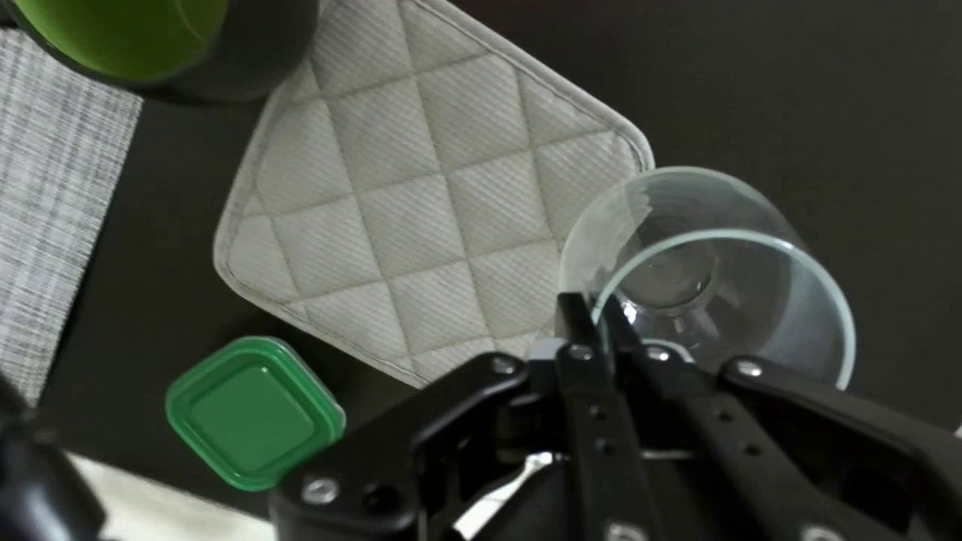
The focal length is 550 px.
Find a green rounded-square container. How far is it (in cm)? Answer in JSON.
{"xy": [255, 414], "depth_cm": 33.9}
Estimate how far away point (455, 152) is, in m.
0.311
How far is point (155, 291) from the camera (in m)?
0.348
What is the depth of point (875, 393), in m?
0.365
